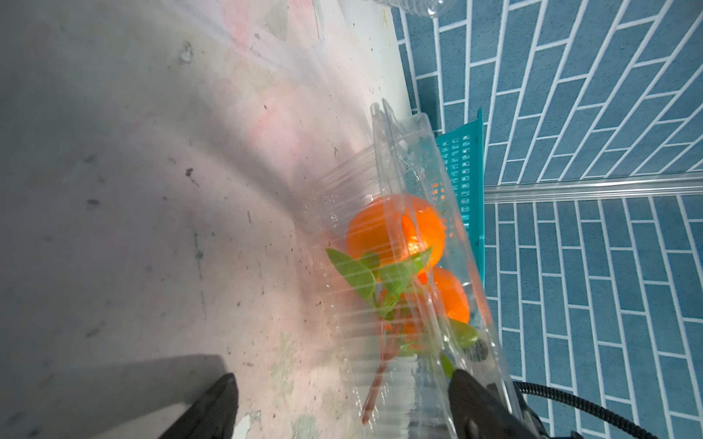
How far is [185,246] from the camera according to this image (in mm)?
82

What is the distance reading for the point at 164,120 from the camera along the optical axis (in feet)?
0.248

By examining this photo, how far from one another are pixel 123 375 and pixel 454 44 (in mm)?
475

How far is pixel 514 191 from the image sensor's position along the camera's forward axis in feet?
2.134

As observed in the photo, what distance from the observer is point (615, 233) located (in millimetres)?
552

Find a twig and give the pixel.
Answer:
(371, 400)

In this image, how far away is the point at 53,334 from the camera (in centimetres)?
5.5

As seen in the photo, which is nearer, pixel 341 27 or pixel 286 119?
pixel 286 119

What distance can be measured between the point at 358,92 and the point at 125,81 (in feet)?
0.596

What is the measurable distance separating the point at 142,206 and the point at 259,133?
0.184 ft

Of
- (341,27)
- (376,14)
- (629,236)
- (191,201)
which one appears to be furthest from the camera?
(629,236)

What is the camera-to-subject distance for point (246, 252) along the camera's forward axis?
0.345ft

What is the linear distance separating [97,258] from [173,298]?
0.074 ft

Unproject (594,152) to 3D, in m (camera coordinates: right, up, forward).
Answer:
(0.514, 0.158, 0.504)

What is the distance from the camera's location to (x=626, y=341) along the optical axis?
1.589ft

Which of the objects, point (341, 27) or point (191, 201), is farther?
point (341, 27)

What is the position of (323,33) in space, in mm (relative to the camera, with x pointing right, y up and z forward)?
(-14, 123, 160)

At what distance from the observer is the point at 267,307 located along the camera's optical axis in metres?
0.116
